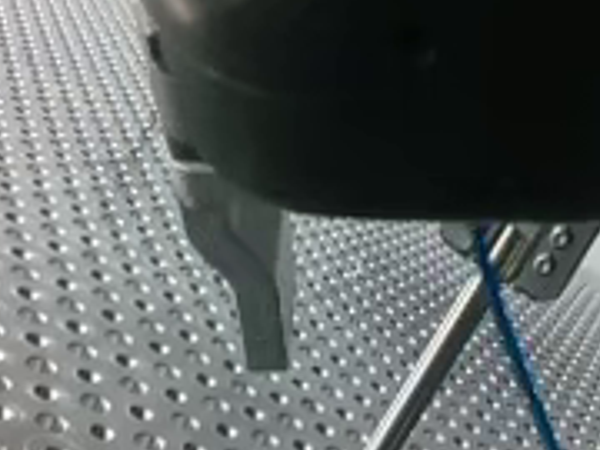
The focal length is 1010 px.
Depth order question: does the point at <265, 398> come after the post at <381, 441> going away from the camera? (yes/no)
yes
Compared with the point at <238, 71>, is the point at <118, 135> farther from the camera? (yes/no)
yes
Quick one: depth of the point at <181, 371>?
338 millimeters
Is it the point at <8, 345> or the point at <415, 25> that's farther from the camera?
the point at <8, 345>
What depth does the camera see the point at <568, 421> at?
471 millimeters
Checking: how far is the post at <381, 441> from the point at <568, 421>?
259 millimeters
